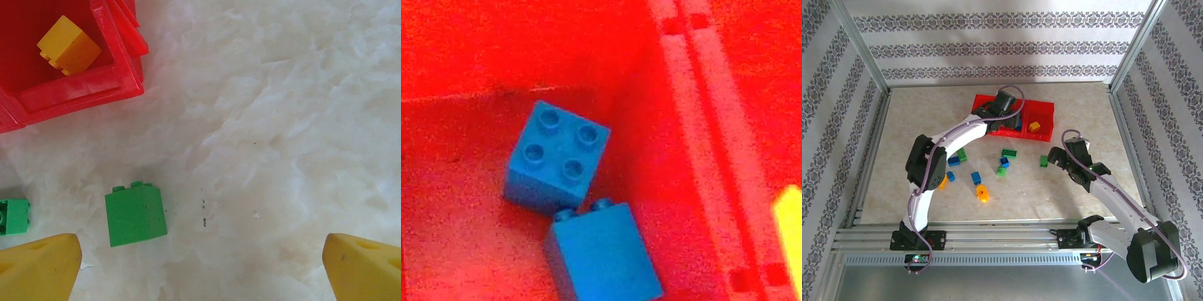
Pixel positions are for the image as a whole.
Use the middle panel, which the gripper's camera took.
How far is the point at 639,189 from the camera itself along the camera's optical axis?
215mm

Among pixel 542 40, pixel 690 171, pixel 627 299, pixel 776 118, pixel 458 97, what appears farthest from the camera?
pixel 776 118

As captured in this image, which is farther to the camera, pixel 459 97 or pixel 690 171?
pixel 459 97

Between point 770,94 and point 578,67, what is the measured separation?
10.2 cm

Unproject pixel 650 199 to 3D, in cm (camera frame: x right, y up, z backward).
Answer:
(1.8, -1.9, -20.5)

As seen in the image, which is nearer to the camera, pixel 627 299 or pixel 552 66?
pixel 627 299

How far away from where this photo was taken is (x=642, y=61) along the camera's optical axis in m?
0.21

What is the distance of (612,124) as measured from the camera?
24.2cm

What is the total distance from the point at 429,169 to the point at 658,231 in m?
0.10

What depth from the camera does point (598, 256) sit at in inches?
7.79

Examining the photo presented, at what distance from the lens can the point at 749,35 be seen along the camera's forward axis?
25.9cm

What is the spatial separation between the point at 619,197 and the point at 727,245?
3.10 inches

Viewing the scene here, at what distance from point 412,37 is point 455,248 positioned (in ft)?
0.29

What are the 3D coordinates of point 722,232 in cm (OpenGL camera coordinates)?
(3.6, -2.5, -16.4)

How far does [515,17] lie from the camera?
0.21m

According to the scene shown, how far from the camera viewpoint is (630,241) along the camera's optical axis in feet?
0.67

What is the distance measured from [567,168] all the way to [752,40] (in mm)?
116

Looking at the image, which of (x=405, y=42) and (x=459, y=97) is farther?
(x=459, y=97)

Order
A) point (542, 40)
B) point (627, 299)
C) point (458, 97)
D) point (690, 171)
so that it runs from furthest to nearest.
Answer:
point (458, 97) → point (542, 40) → point (627, 299) → point (690, 171)

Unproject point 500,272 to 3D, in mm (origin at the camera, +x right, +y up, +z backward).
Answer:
(-43, -52, -218)

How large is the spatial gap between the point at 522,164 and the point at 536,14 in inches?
2.33

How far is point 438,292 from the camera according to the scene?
20.8cm

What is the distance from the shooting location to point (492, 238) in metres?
0.22
